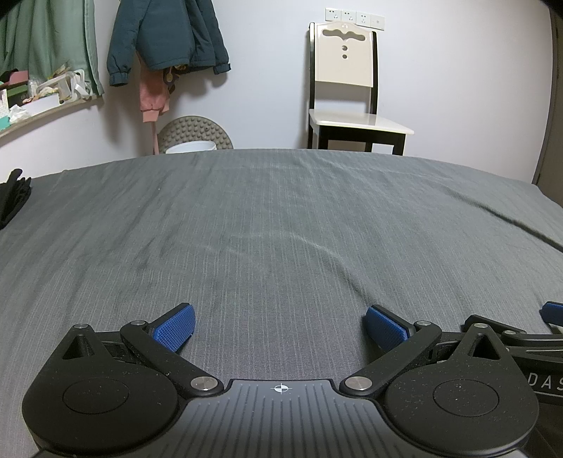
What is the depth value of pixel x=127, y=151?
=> Roughly 47.9 inches from the viewpoint.
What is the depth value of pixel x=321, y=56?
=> Roughly 43.8 inches from the viewpoint.
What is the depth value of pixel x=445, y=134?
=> Roughly 54.0 inches from the viewpoint.
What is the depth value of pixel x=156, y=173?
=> Roughly 14.0 inches from the viewpoint.
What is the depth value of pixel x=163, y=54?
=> Roughly 30.3 inches from the viewpoint.
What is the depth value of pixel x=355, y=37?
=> Roughly 41.6 inches from the viewpoint.
